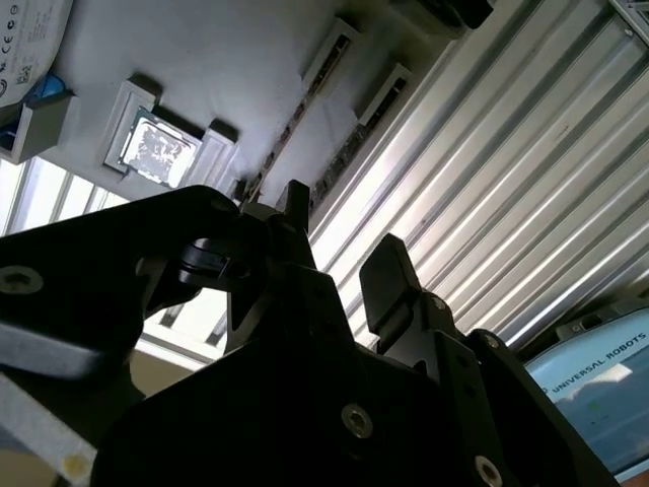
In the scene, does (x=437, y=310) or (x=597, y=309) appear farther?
(x=597, y=309)

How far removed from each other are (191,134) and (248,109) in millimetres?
37

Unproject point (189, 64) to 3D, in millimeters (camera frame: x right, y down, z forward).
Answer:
(-72, -96, 214)

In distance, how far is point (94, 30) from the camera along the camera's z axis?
20.3 cm

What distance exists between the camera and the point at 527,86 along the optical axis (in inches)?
9.23

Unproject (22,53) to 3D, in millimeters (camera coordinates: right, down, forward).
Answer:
(-134, -84, 177)

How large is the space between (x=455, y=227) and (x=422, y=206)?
0.03 meters

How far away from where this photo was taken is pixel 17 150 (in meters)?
0.20

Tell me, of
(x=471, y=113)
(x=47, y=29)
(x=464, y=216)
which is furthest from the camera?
(x=464, y=216)

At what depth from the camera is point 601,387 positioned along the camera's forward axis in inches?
12.88

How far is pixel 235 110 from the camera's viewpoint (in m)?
0.23

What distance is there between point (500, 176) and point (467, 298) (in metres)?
0.10

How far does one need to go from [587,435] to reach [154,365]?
15.59 inches

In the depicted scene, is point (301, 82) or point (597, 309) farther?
point (597, 309)

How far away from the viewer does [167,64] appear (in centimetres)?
21.3

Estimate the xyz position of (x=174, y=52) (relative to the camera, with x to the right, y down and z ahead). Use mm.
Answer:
(-78, -101, 210)

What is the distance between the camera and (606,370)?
31.6 centimetres

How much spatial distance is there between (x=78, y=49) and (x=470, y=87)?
0.706 feet

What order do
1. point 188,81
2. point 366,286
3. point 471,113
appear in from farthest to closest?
point 471,113 → point 188,81 → point 366,286

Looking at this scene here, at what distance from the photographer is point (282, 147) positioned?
0.24 m

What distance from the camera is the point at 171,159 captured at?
9.00 inches

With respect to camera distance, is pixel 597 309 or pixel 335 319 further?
pixel 597 309

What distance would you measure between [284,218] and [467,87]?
0.558ft
